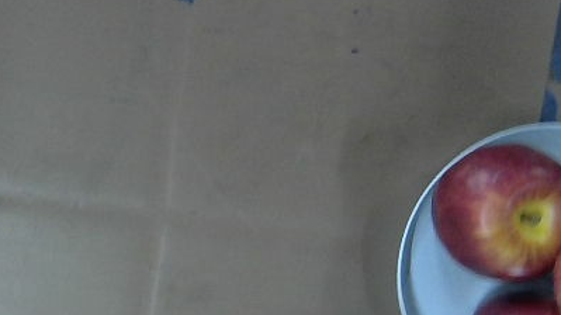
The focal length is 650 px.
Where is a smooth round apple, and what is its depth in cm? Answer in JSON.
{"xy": [508, 206], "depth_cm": 34.4}
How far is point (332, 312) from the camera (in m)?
0.421
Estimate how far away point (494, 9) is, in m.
0.401
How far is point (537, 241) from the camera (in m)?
0.345
